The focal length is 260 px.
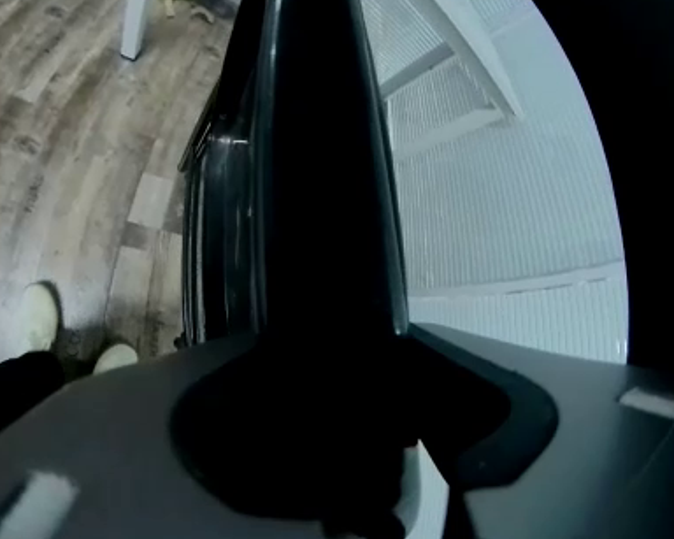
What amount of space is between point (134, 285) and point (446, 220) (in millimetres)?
1077

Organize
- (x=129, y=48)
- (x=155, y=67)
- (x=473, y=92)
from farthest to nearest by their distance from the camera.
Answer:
(x=473, y=92) → (x=155, y=67) → (x=129, y=48)

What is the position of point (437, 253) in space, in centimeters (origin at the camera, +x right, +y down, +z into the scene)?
(40.5, -5.2, 102.6)

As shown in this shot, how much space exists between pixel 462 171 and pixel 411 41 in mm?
757

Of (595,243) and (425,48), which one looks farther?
(425,48)

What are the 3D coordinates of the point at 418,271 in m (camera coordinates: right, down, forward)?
(0.341, 0.015, 1.094)

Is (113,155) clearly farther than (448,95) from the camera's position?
No

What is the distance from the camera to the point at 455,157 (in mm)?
978

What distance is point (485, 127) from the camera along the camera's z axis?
868 millimetres

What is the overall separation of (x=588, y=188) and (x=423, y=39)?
1.04 metres

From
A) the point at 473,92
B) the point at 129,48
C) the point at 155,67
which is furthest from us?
the point at 473,92

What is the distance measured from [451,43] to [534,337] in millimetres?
910

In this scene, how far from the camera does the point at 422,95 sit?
3.834ft

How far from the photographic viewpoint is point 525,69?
70.8 centimetres

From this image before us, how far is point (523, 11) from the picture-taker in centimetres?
64.4

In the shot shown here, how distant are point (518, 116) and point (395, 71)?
2.586 ft

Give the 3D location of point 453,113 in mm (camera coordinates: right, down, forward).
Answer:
(552, -709, 1007)

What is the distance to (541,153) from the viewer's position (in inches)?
27.62

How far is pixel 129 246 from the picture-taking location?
62.0 cm

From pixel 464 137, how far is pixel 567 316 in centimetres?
79.5

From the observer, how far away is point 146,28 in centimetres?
56.1

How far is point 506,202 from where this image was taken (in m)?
0.81

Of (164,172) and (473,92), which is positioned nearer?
(164,172)
